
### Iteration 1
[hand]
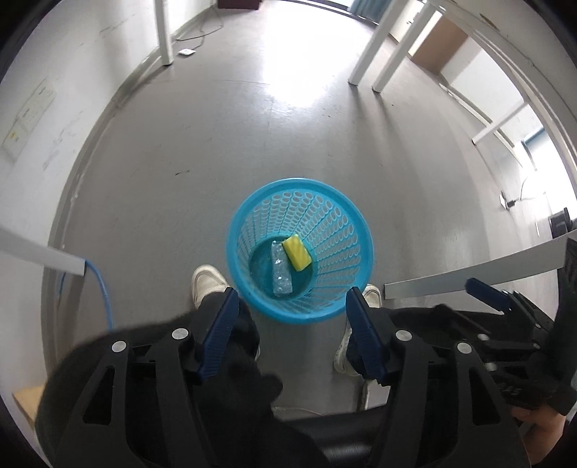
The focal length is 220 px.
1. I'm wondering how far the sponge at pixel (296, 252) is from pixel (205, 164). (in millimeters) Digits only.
389

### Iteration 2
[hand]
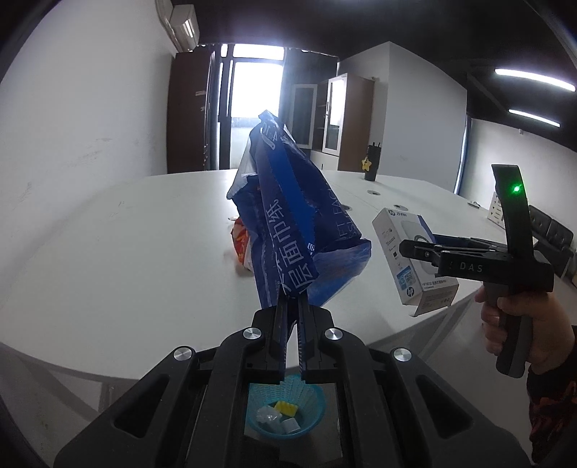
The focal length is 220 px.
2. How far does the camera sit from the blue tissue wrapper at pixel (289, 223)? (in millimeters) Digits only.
107
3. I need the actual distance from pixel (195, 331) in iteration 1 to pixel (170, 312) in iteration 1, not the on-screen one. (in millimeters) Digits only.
516
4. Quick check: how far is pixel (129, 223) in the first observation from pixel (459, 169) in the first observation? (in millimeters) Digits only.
1532

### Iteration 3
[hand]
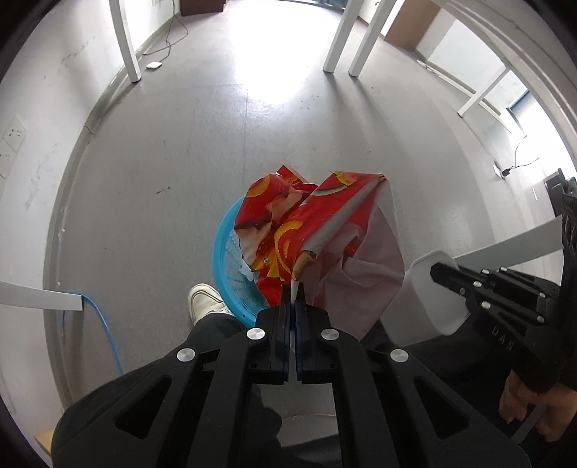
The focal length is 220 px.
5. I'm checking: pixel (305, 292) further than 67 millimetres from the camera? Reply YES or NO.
YES.
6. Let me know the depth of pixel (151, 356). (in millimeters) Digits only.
433

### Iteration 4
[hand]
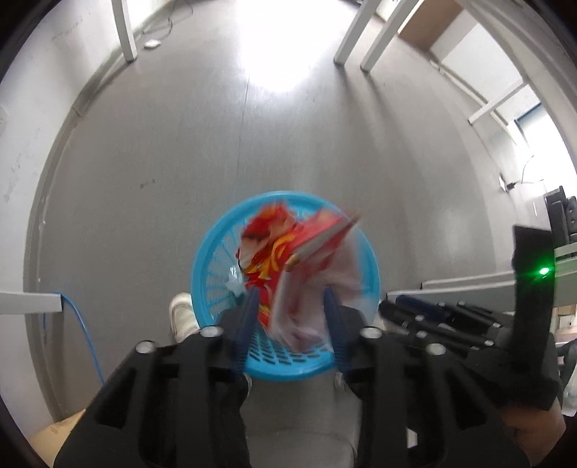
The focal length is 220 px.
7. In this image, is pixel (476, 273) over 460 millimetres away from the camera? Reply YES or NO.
YES.
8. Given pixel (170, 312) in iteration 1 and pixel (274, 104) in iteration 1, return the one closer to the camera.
pixel (170, 312) in iteration 1
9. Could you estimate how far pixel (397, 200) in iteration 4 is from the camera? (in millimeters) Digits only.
650
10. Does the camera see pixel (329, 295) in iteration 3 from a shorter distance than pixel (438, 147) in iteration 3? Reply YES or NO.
YES.
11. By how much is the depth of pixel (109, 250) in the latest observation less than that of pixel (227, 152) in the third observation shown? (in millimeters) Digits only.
215
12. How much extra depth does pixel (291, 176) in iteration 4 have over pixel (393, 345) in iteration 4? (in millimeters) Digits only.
507
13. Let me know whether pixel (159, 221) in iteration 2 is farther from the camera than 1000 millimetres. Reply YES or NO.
NO.
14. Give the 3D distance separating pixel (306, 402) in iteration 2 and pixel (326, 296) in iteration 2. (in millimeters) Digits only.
770
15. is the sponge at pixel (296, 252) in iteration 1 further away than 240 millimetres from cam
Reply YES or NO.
YES.
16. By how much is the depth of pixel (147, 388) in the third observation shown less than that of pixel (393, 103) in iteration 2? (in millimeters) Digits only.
1976
